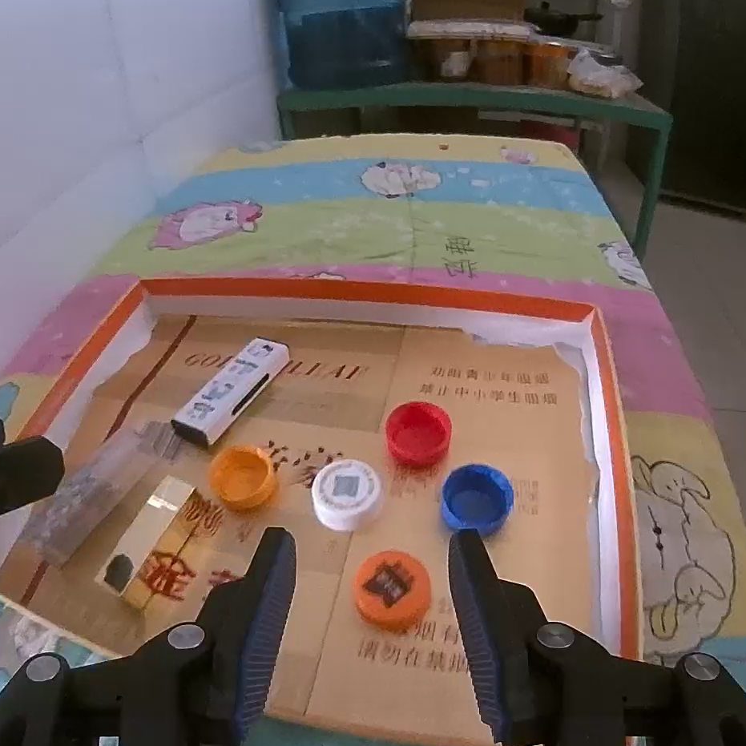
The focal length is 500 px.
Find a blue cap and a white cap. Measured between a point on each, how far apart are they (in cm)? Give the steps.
Blue cap: pixel (476, 498), depth ≈ 20.9 cm
White cap: pixel (345, 493), depth ≈ 20.3 cm
Offset in the image plane ≈ 5.6 cm
Depth offset = 20.9 − 20.3 = 0.6 cm
Distance = √(offset in the image plane² + depth offset²) = √(5.6² + 0.6²) = 5.6 cm
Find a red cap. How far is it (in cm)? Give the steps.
Location: (418, 433)
Edges: (384, 437), (451, 437)
Span in the image = 451 − 384 = 67 px
True span ≈ 3.1 cm
Depth = focal length × true span ÷ span in the image = 500 × 3.1 ÷ 67 = 23.1 cm
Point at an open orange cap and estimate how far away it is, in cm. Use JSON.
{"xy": [242, 477], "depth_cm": 22.1}
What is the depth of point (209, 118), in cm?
60.6
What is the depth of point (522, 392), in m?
0.25
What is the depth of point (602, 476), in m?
0.21
